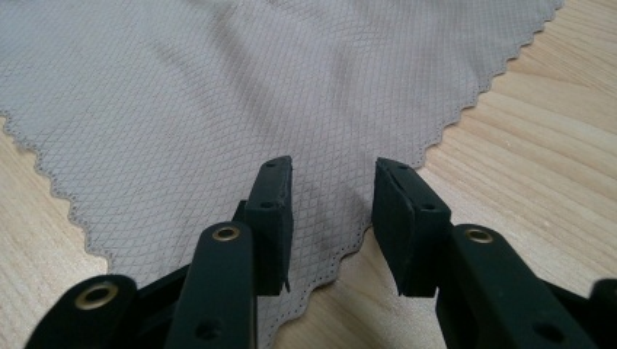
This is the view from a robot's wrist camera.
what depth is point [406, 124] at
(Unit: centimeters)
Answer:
13cm
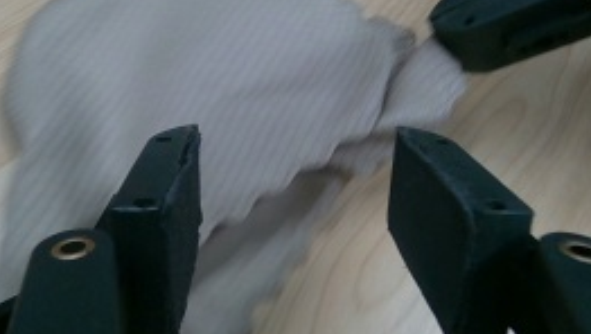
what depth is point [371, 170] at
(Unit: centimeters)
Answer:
16cm
